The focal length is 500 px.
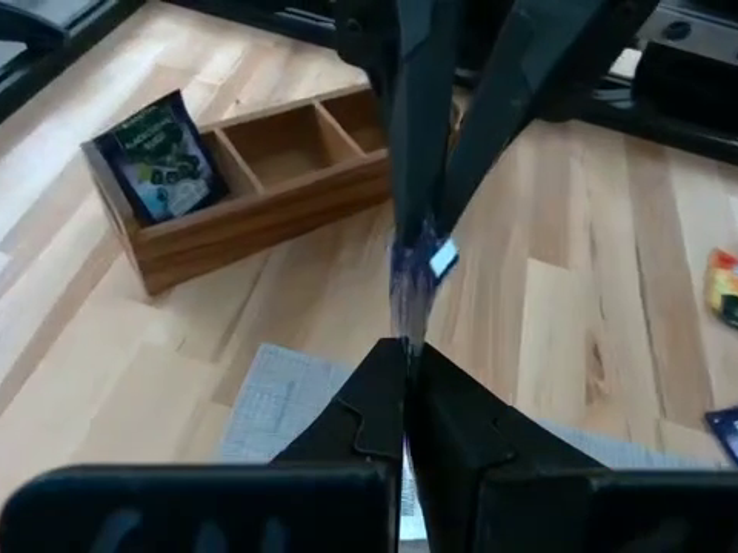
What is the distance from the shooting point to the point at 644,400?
32.1cm

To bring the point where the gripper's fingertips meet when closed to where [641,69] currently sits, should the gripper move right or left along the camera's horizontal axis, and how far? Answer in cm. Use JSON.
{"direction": "right", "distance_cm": 7.6}

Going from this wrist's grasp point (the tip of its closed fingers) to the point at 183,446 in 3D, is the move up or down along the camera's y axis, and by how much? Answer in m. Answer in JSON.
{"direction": "down", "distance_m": 0.069}

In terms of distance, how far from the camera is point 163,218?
300mm

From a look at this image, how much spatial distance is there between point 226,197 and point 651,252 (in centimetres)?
33.5

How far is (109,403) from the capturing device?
0.871 ft

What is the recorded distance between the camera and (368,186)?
36.1cm

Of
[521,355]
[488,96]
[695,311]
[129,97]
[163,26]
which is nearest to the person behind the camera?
[488,96]

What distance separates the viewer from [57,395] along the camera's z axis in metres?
0.264

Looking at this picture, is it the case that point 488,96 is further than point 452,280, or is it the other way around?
point 452,280

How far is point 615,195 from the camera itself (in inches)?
17.41

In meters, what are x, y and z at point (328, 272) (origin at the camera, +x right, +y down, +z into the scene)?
(-0.028, -0.003, 0.340)

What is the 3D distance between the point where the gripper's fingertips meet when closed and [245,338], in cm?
21.0

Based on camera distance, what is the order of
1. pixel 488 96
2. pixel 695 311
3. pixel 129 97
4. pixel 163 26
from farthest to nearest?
pixel 163 26 > pixel 129 97 > pixel 695 311 > pixel 488 96

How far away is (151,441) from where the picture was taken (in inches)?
10.13

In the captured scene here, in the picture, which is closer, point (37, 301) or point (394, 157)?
point (394, 157)

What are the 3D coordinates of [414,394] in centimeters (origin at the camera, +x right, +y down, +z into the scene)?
(0.8, 2.1, 8.7)

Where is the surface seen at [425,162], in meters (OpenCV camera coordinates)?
(0.011, -0.023, 0.099)

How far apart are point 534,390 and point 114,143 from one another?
292 mm

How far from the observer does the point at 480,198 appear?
0.410m

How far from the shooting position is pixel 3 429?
250 mm

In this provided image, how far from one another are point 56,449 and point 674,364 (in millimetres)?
381

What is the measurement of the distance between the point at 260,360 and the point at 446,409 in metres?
0.234

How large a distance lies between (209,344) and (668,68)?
25.7 cm

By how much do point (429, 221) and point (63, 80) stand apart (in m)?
0.444

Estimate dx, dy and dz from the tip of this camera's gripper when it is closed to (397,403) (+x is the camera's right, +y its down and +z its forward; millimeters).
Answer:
(-6, -1, -35)
